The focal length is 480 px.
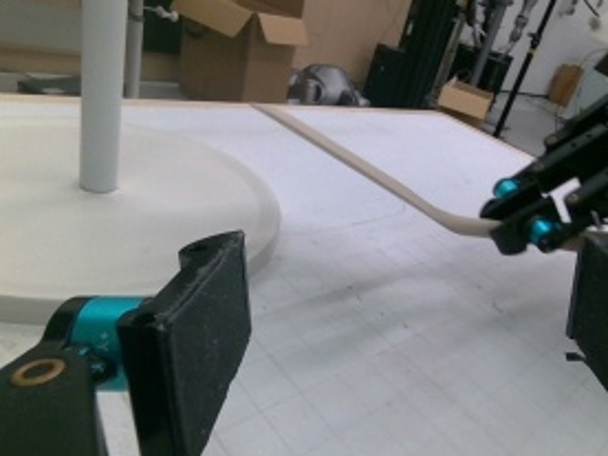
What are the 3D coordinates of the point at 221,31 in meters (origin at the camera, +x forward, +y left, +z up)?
(2.177, 0.354, 0.860)

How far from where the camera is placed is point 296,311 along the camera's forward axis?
24.4cm

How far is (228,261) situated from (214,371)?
0.02m

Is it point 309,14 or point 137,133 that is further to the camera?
point 309,14

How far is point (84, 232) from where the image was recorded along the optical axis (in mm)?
247

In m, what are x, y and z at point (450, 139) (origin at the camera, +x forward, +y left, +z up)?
(0.608, -0.192, 0.115)

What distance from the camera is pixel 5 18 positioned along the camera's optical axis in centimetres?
173.1

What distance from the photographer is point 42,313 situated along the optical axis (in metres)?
0.20

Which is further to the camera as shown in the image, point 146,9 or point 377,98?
point 377,98

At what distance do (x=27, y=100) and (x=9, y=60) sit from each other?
2175 millimetres

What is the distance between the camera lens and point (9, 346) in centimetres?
19.2

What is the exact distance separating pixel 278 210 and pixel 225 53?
215.0 centimetres

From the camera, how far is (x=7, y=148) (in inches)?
11.92

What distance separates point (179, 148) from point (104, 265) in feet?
0.49

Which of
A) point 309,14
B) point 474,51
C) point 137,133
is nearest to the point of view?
point 137,133

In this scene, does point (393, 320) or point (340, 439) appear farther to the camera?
point (393, 320)

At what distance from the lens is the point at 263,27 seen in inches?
82.68

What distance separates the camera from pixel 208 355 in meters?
0.08

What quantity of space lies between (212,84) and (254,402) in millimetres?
2390

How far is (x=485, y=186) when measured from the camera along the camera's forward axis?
1.586 ft

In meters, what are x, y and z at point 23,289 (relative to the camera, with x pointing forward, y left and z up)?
(0.204, 0.111, -0.025)

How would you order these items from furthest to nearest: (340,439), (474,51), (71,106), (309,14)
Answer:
1. (474,51)
2. (309,14)
3. (71,106)
4. (340,439)

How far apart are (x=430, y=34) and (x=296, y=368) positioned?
1.48 metres
